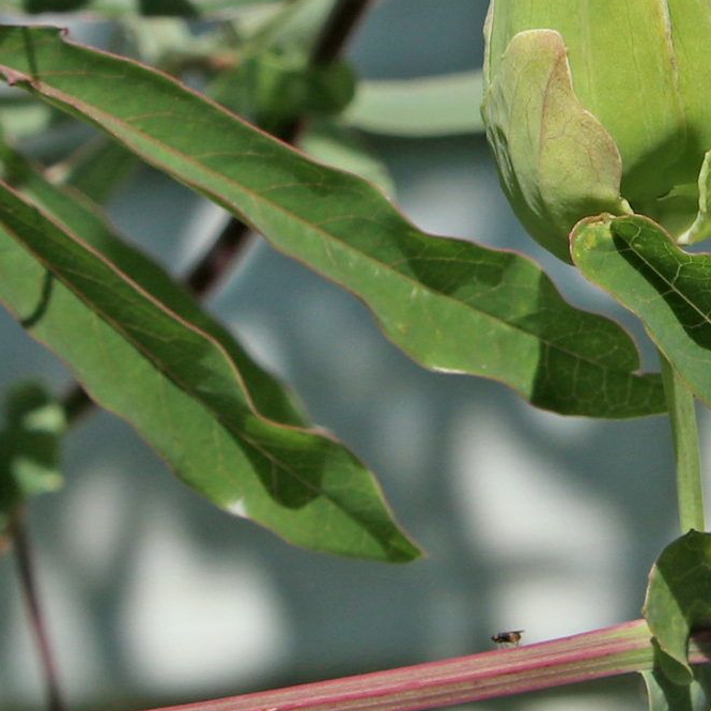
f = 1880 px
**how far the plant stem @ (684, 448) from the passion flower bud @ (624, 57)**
approx 3.8 centimeters

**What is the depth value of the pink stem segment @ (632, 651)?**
It's about 16.7 centimeters away.

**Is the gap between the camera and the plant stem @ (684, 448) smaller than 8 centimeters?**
no

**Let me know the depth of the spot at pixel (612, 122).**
It's 16.2 centimeters away.

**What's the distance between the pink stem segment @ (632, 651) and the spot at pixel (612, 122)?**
Around 4.7 centimeters.

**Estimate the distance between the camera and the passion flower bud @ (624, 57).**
I'd say 16.1 centimeters.

